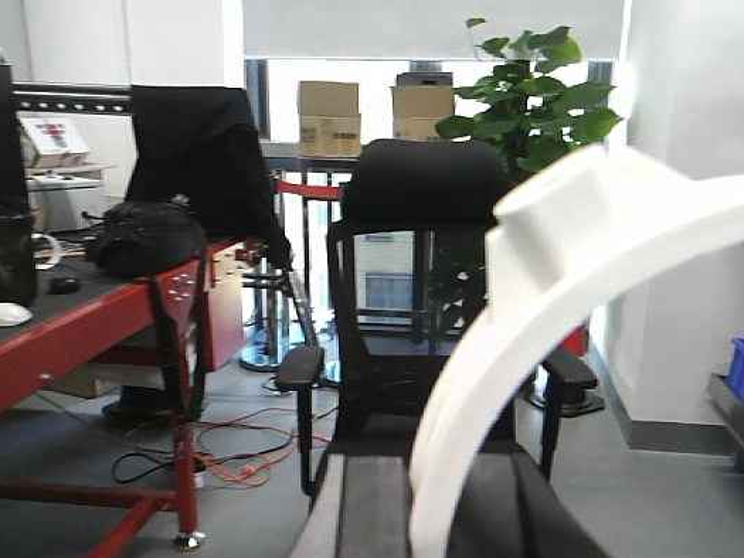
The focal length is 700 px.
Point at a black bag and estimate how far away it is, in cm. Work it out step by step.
Pixel: (143, 234)
Opposite edges: (86, 250), (199, 226)
Apparent size = sqrt((199 - 86)**2 + (250 - 226)**2) = 116 px
Real size ~ 27.5 cm
Depth = focal length * real size / apparent size = 700 * 27.5 / 116 = 165.9 cm
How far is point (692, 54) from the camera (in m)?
2.054
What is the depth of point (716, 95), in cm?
207.5
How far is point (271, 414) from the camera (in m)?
2.664
